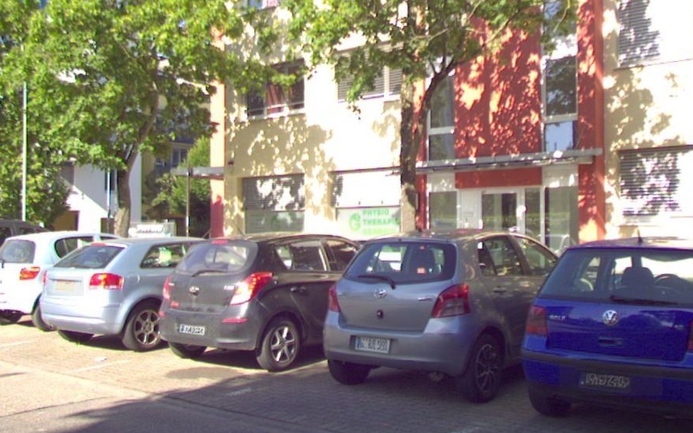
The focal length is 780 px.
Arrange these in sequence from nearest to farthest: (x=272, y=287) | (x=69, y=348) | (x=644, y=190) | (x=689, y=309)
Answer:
(x=689, y=309) → (x=272, y=287) → (x=69, y=348) → (x=644, y=190)

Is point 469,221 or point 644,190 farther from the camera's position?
point 469,221

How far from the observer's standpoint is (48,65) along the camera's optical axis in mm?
17382

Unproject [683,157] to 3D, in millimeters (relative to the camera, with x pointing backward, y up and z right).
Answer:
(-16436, 1185, 7011)

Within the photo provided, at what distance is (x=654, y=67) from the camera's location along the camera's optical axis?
16649 millimetres

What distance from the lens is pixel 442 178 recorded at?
18338 mm

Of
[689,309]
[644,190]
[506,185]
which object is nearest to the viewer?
[689,309]

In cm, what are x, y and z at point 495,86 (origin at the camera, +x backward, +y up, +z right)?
(-1855, 298, 352)

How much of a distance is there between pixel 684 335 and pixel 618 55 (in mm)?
13399

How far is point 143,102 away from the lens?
68.6ft

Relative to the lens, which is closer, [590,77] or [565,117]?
[590,77]

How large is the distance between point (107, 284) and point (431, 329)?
4.73 m

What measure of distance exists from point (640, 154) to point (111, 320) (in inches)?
477

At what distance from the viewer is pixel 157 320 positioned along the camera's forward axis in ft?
29.1

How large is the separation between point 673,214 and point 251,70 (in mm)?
11097

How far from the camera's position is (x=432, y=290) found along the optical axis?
6840mm

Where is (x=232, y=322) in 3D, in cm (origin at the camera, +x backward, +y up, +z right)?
(-821, -108, -120)

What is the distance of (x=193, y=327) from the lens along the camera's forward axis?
8538mm

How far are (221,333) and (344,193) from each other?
46.9 feet

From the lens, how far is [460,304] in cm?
673

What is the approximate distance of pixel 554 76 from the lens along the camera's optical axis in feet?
64.1

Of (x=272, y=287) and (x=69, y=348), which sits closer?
(x=272, y=287)

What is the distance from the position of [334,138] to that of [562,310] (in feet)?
55.6
